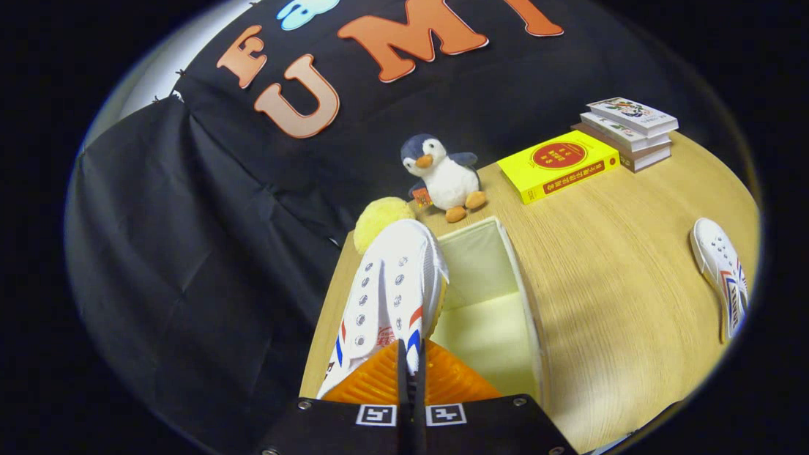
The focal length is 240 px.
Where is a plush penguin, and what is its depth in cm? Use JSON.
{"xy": [444, 174], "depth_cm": 50.0}
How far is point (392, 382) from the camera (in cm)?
9.4
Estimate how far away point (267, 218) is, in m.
0.848
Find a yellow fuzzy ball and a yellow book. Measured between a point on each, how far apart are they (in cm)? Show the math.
Yellow fuzzy ball: at (381, 218), depth ≈ 52.5 cm
Yellow book: at (558, 164), depth ≈ 41.7 cm
Difference across the image ≈ 40.2 cm
Depth difference = 52.5 − 41.7 = 10.8 cm
Distance = √(difference across the image² + depth difference²) = √(40.2² + 10.8²) = 41.6 cm
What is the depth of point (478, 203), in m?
0.506
